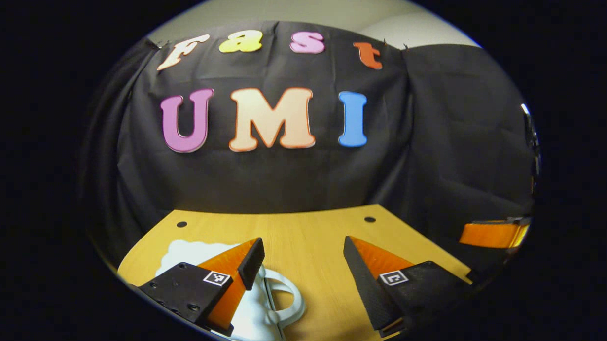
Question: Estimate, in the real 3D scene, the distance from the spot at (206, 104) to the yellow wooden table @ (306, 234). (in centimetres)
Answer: 70.3cm

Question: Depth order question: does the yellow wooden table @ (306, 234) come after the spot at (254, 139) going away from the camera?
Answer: No

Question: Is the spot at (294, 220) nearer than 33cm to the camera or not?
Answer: No

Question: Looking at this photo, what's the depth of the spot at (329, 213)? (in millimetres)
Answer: 652mm

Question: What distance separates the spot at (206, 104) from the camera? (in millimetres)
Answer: 519mm

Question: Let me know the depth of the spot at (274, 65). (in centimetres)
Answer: 51.6cm

